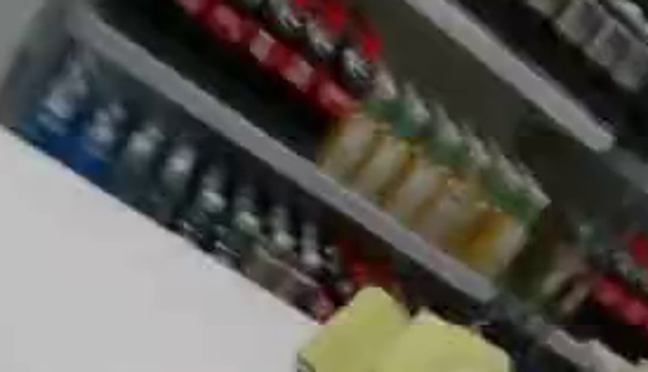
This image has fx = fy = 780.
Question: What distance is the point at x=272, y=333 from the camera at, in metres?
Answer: It's about 0.59 m away.

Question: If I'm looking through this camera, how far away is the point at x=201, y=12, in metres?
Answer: It's 1.26 m away.

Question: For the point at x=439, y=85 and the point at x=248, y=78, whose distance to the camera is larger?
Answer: Probably the point at x=439, y=85.

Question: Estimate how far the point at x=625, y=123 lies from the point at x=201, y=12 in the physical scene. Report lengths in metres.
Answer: Around 0.78 m, point to point.

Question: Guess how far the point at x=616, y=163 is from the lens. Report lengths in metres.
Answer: Looks like 1.39 m.

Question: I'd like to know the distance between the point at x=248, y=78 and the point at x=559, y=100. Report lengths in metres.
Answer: It's about 0.54 m.

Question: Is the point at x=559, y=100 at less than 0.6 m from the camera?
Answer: no

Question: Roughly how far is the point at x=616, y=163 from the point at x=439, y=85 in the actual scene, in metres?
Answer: Looks like 0.43 m.

